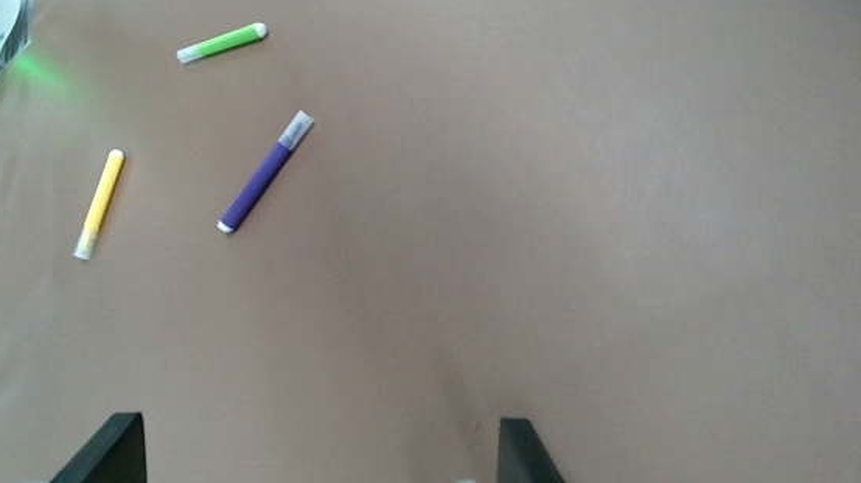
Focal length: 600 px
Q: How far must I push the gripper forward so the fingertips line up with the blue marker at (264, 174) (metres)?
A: around 0.394 m
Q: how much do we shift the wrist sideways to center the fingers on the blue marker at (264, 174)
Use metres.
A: left: 0.079 m
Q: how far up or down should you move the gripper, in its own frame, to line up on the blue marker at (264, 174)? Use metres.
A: up: 0.049 m
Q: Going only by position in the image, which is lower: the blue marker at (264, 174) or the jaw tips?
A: the jaw tips
